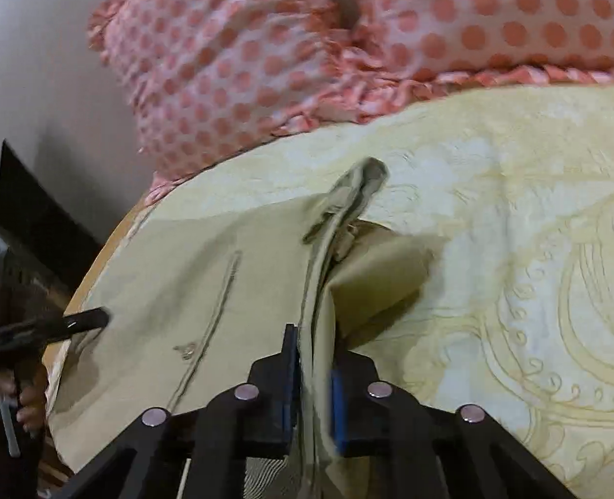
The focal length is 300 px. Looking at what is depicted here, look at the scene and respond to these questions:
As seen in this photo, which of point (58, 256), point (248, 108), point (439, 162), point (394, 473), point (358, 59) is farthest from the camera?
point (58, 256)

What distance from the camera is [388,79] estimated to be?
304 mm

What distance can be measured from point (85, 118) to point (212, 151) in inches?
22.09

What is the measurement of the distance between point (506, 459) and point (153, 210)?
0.585 meters

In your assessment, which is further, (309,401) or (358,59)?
(358,59)

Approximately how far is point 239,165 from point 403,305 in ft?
1.068

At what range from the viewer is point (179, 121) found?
0.422 meters

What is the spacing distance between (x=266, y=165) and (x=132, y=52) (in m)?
0.359

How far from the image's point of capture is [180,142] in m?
0.447

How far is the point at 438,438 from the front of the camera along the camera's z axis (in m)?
0.060

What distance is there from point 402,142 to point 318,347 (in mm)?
194

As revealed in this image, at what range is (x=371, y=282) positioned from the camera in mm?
120

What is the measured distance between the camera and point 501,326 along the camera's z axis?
100mm

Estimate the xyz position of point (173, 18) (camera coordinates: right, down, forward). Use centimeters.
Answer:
(-20.2, -35.1, 32.2)

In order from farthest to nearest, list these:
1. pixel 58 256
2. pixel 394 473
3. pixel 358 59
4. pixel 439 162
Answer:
1. pixel 58 256
2. pixel 358 59
3. pixel 439 162
4. pixel 394 473

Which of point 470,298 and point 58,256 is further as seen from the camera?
point 58,256

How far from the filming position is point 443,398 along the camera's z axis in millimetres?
95

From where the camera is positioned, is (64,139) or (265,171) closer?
(265,171)

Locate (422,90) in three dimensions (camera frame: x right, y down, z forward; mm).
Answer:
(118, -164, 264)

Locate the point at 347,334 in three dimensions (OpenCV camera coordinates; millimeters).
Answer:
(19, 39, 136)

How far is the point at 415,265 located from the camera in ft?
0.404

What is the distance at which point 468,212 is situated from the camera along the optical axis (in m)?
0.147

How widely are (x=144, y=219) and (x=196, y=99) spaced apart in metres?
0.245
